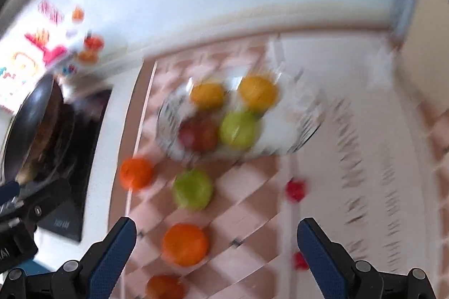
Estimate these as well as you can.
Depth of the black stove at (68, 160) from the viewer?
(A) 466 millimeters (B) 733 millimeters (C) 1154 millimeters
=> A
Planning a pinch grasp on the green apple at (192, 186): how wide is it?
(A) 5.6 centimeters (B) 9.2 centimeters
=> A
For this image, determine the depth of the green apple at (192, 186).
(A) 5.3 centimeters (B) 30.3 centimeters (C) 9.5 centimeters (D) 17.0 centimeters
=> B
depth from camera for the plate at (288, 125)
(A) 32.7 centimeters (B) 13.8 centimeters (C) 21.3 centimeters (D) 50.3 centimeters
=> A
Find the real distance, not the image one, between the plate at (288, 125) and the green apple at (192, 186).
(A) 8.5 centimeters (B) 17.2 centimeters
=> B
